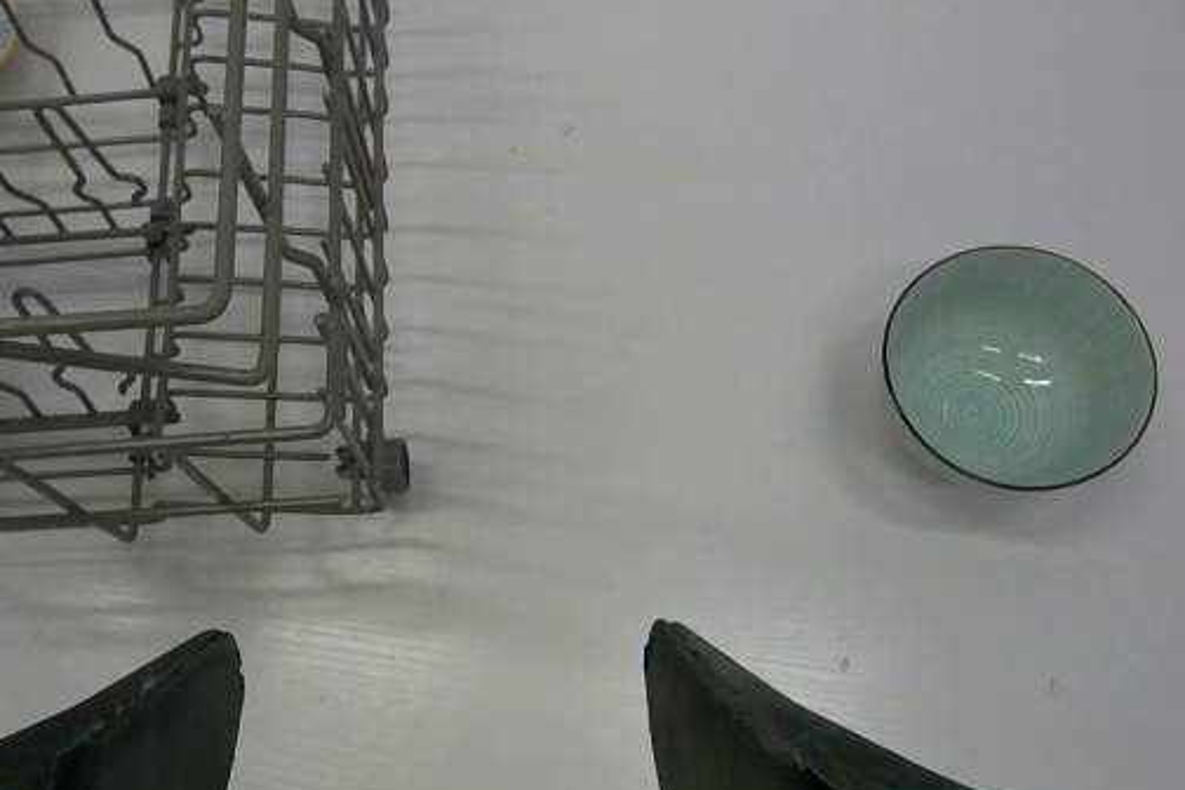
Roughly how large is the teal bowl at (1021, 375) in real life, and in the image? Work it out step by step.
Actual size ≈ 10.7 cm
Edge pixels: (1019, 248), (1019, 490)
Apparent size = 490 − 248 = 242 px
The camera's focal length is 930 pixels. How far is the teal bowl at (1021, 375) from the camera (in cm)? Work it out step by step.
Distance = focal length × actual size / apparent size = 930 × 10.7 / 242 = 41.1 cm
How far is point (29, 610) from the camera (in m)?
0.45
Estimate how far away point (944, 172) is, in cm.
47.5
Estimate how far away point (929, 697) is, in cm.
41.3
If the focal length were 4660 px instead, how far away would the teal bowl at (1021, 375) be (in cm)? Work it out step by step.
Distance = focal length × actual size / apparent size = 4660 × 10.7 / 242 = 206.0 cm
